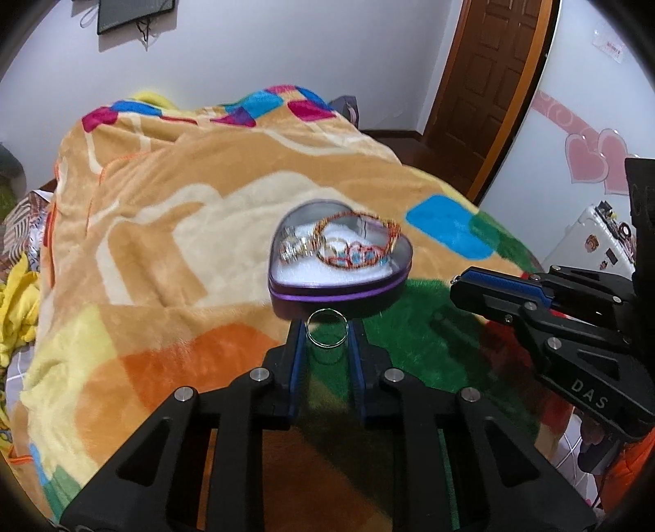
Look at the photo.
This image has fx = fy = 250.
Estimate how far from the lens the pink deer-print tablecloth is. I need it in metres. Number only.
not found
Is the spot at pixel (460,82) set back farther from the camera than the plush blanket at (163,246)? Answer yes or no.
yes
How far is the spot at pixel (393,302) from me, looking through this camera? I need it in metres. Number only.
0.171
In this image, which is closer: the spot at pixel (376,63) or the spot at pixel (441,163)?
spot at pixel (376,63)
